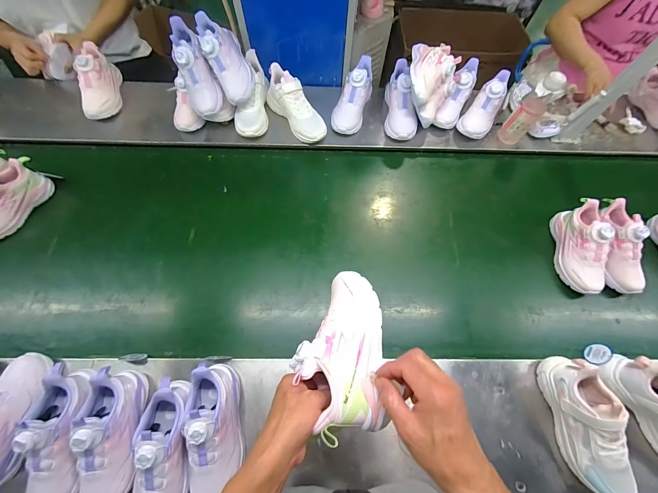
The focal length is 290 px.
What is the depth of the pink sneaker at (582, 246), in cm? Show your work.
Edges: (585, 198), (585, 294)
Physical size parallel to the image plane ≈ 22.7 cm
Apparent size = 294 − 198 = 96 px
Depth = focal length × physical size ÷ apparent size = 290 × 22.7 ÷ 96 = 68.6 cm
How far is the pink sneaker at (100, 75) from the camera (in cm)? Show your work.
Edges: (88, 41), (105, 119)
Physical size parallel to the image plane ≈ 22.7 cm
Apparent size = √((105 − 88)² + (119 − 41)²) = 80 px
Depth = focal length × physical size ÷ apparent size = 290 × 22.7 ÷ 80 = 82.3 cm
